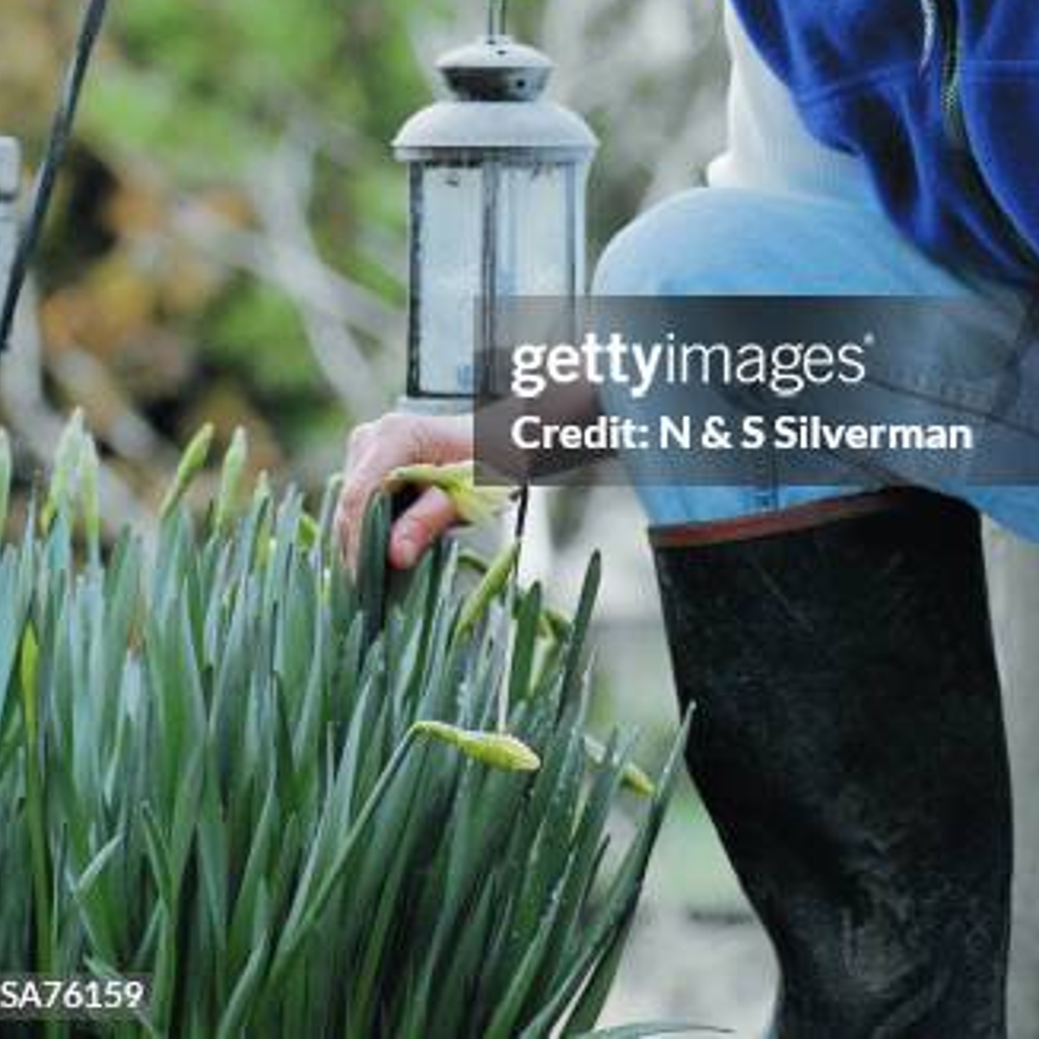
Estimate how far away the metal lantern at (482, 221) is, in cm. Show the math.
Endpoints: (452, 49), (470, 406)
Real span ≈ 16.7 cm
Span in pixels = √((470 - 452)² + (406 - 49)²) = 357 px
Focal length ≈ 7170 px
Depth = focal length × real span / span in pixels = 7170 × 16.7 / 357 = 335.4 cm
